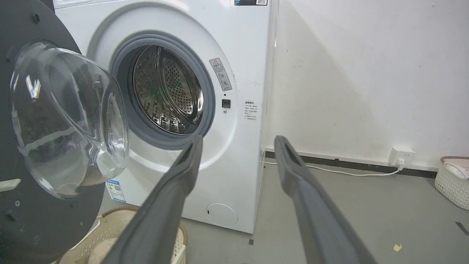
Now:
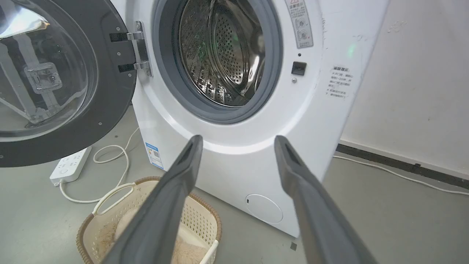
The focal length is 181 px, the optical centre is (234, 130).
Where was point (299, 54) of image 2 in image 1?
[224, 94]
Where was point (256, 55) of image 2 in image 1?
[200, 90]
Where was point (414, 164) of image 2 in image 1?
[334, 159]
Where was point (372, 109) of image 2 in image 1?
[296, 122]
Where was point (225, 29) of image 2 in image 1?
[173, 70]
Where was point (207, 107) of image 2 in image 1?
[164, 137]
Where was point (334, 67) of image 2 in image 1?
[245, 102]
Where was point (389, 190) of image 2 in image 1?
[320, 183]
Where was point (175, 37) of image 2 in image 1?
[130, 82]
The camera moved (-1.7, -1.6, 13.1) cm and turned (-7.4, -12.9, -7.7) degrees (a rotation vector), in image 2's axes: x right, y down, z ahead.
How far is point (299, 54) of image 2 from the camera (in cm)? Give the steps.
Same point in image 1: (224, 94)
Lens distortion: small
Without the rotation = (224, 94) rotated by (7.4, 12.9, 7.7) degrees = (272, 70)
Disparity in x = 272 - 299 = -27 px
Pixels from centre = 272 - 234 = 38 px
Depth = (focal length × move right - pixels from centre × move ahead) / disparity = (181 × (-1.7) - 38 × 13.1) / (-27) = (-307.7 - 497.8) / (-27) = -805.5 / (-27) = 29.8 cm
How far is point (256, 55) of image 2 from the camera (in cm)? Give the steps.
Same point in image 1: (200, 90)
Lens distortion: small
Without the rotation = (200, 90) rotated by (7.4, 12.9, 7.7) degrees = (248, 64)
Disparity in y = 64 - 55 = 9 px, too small to triangulate
Estimated depth ≈ 70.6 cm
